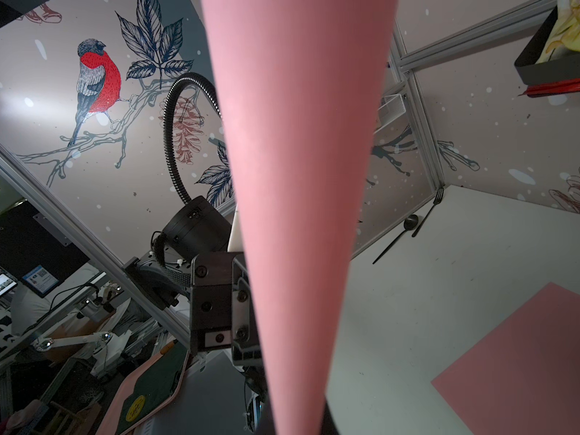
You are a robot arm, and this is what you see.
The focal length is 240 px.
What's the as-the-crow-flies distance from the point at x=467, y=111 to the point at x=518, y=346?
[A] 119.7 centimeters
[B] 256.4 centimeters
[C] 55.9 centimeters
C
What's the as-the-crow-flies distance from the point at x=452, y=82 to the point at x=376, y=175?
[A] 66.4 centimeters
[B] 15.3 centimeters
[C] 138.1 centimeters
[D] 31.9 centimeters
D
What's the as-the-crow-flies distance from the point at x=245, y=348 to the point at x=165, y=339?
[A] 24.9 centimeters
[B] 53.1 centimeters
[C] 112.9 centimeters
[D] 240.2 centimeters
C
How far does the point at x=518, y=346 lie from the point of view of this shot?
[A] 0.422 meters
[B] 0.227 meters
A
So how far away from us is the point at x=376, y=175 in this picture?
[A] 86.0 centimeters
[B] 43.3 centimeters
A
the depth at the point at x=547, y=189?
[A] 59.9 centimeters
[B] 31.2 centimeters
A
